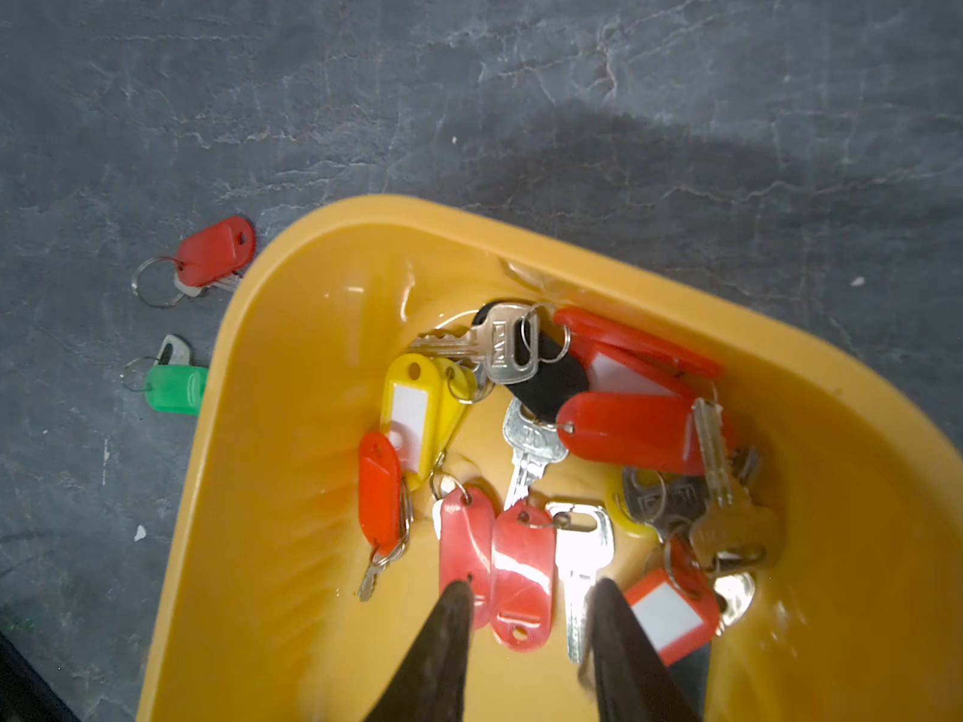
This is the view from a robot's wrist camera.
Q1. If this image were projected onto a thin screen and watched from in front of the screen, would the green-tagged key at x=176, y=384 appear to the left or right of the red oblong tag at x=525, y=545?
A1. Left

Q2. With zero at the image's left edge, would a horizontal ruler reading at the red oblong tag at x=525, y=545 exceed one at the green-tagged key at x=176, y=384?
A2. Yes

